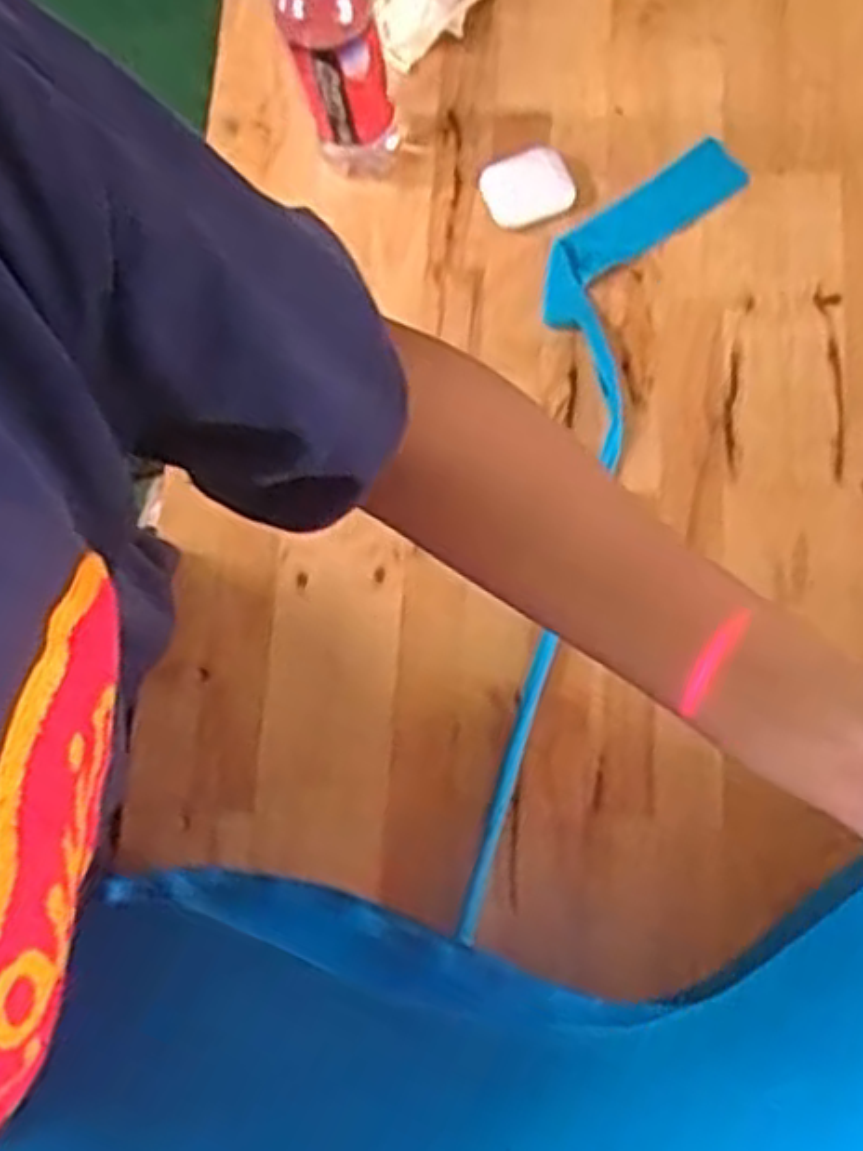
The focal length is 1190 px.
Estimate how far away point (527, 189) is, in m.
0.719
